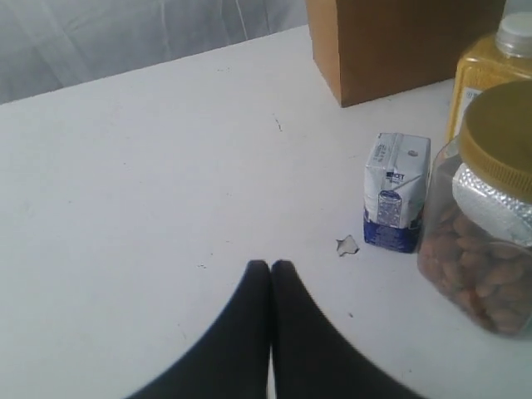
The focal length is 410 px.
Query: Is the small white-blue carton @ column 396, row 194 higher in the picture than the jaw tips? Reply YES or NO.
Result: YES.
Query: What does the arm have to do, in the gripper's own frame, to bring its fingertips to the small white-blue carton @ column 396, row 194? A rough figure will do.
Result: Move 4 in right, 2 in down and 8 in forward.
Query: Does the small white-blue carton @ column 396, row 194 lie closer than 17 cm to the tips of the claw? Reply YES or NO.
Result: NO.
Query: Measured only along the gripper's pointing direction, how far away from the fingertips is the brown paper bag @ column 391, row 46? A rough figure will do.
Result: Close to 15 in.
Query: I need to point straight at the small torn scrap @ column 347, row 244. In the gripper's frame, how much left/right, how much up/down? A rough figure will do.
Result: In the gripper's own frame, pointing the fingers straight at the small torn scrap @ column 347, row 244 calls for a shift of 3 in right and 5 in down.
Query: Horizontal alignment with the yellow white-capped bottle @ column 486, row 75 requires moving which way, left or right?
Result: Right for the yellow white-capped bottle @ column 486, row 75.
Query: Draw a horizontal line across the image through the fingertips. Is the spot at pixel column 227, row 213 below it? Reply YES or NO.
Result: NO.
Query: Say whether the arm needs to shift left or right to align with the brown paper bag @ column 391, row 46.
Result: right
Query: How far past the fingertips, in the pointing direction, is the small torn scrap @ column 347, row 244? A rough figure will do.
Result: 9 in from the fingertips.
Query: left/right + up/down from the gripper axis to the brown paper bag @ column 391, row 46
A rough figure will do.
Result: To line the gripper up with the brown paper bag @ column 391, row 46 in its own frame, it should move 6 in right and 2 in up.
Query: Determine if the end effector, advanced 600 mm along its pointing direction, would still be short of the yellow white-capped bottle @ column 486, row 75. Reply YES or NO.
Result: NO.
